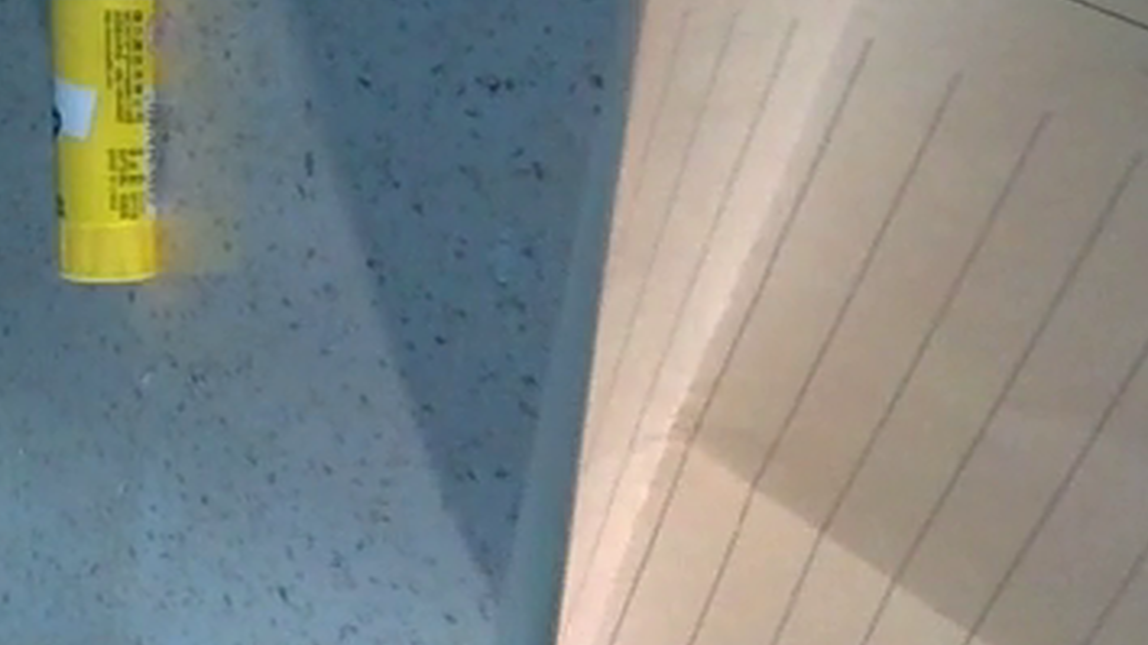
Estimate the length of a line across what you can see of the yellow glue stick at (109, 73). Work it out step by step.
Physical size ≈ 2.4 cm
Opposite edges: (57, 75), (157, 73)
Size in pixels = √((157 − 57)² + (75 − 73)²) = 100 px
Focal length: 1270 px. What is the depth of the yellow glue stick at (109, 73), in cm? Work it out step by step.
Distance = focal length × physical size ÷ size in pixels = 1270 × 2.4 ÷ 100 = 30.5 cm
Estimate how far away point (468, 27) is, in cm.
23.9
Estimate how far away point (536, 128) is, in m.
0.229
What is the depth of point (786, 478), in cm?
19.0
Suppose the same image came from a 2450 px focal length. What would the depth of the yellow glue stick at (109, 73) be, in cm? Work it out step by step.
Distance = focal length × physical size ÷ size in pixels = 2450 × 2.4 ÷ 100 = 58.8 cm
